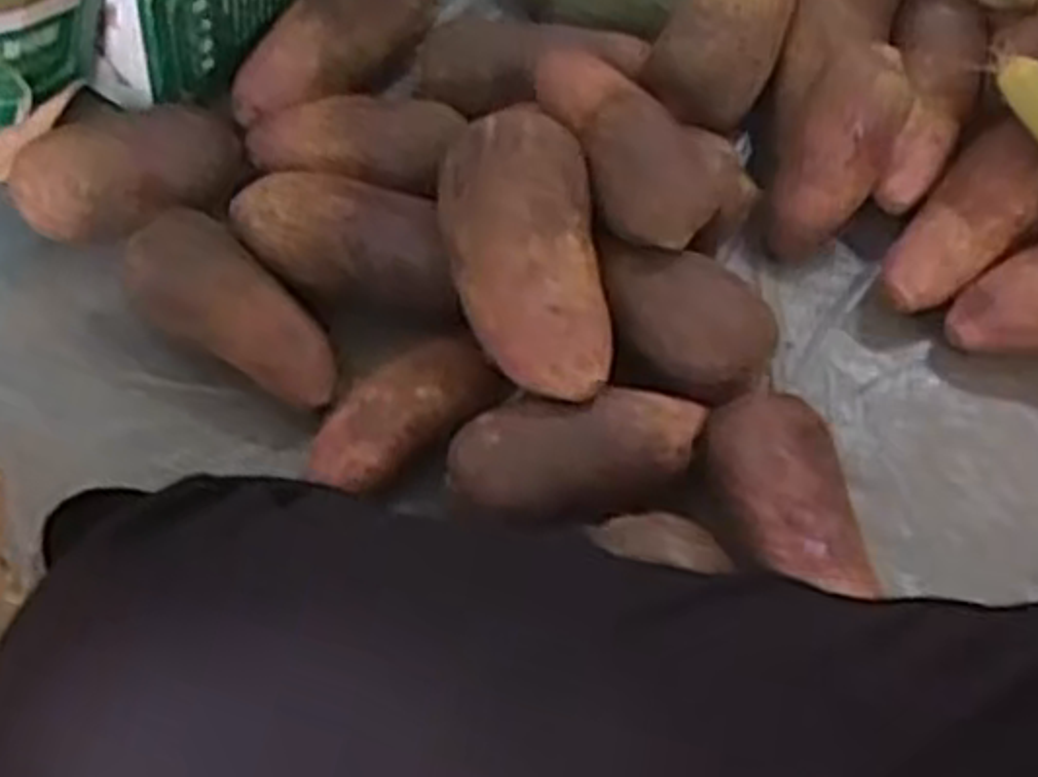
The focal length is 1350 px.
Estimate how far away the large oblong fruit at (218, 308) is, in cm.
78.1
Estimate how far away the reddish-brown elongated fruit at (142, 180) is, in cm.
82.5
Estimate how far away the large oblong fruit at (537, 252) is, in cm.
73.9
